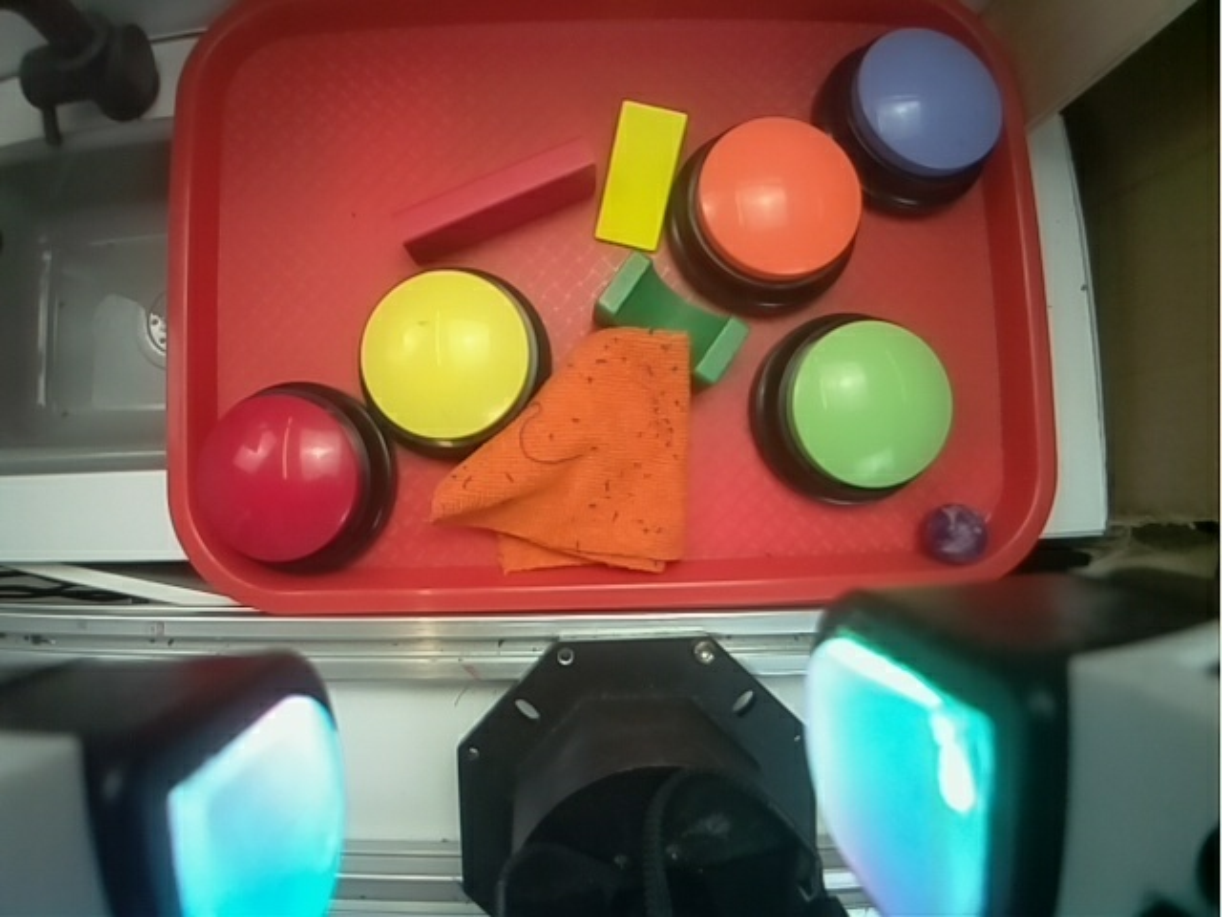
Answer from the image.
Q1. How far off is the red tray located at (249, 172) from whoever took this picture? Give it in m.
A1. 0.290 metres

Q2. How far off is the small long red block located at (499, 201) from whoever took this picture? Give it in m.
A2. 0.265 metres

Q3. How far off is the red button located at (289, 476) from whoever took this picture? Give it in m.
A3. 0.255 metres

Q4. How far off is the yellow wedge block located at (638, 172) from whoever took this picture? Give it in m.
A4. 0.280 metres

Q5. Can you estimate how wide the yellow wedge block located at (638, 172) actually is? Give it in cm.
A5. 2.9 centimetres

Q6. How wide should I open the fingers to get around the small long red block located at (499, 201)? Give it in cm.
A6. 2.5 centimetres

